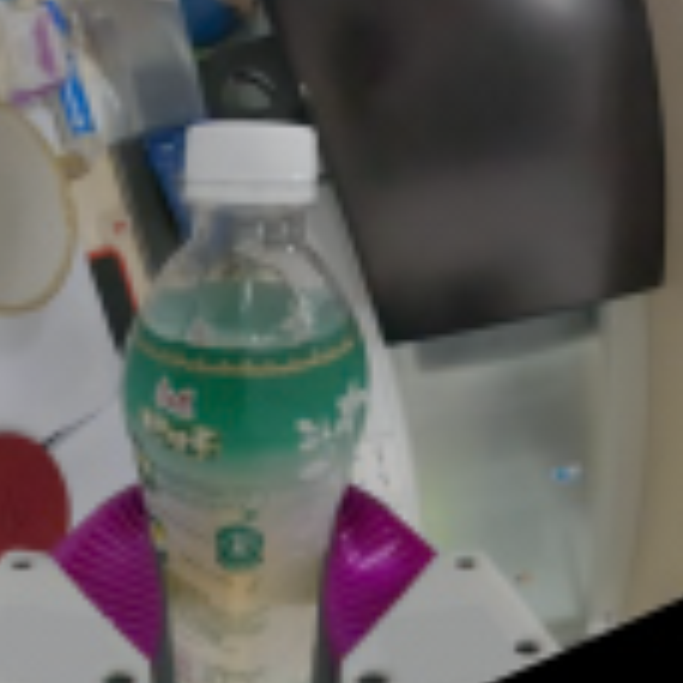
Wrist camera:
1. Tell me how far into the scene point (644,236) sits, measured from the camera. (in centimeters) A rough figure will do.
about 45 centimeters
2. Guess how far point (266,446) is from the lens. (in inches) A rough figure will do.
about 4 inches
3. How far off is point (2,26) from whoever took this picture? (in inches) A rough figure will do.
about 8 inches
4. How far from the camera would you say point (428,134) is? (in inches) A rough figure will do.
about 16 inches
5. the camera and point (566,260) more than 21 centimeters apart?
yes
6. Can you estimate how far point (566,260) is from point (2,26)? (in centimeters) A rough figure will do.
about 50 centimeters
